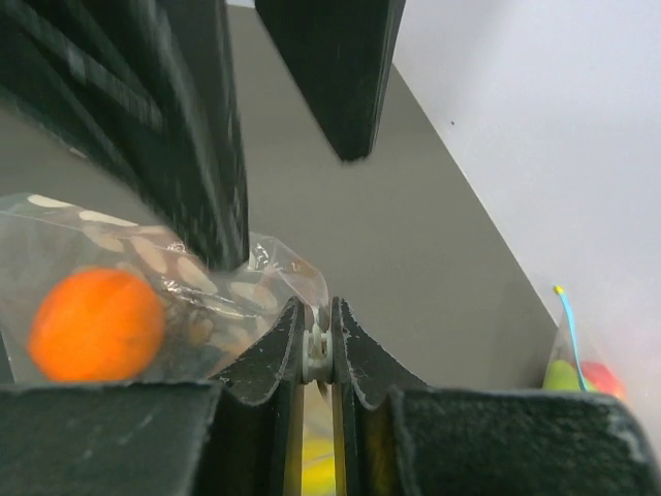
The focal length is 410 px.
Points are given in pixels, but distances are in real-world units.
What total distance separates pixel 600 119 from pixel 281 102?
0.461m

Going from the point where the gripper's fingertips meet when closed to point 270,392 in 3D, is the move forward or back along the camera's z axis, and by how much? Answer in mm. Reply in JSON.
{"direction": "back", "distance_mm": 82}

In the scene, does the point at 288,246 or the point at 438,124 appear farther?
the point at 438,124

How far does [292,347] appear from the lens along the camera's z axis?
9.7cm

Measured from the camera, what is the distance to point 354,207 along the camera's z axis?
577 millimetres

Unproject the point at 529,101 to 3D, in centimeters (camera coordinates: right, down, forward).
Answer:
(31.7, -23.9, 64.0)

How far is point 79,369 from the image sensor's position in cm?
16.7

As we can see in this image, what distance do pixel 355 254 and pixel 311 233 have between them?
0.067m

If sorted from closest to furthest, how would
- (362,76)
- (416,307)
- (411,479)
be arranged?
(411,479), (362,76), (416,307)

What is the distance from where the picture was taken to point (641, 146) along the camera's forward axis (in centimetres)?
54.3

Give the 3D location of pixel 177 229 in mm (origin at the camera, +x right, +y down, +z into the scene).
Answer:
(-35, -5, 92)

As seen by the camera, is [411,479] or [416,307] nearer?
[411,479]

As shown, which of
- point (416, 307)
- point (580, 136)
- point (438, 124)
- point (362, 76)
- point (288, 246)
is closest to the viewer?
point (362, 76)

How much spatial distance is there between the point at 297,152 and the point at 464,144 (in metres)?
0.345

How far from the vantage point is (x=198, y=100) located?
67mm

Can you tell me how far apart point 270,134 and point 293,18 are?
1.476 ft

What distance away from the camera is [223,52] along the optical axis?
0.067 metres

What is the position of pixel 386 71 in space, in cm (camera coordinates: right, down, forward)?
(1.7, -5.5, 12.4)

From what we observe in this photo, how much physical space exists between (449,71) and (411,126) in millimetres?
120

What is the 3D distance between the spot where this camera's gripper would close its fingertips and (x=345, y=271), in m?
0.368

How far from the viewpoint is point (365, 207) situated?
588 millimetres

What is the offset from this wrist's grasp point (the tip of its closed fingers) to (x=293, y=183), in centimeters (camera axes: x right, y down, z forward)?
(-4.5, -11.1, 39.2)

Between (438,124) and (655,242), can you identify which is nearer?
(655,242)

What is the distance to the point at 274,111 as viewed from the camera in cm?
58.5

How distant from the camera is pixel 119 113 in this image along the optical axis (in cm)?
7.7

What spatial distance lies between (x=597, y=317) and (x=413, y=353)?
343 millimetres

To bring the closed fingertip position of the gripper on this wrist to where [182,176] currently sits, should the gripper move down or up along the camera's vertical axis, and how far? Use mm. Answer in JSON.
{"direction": "up", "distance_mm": 35}
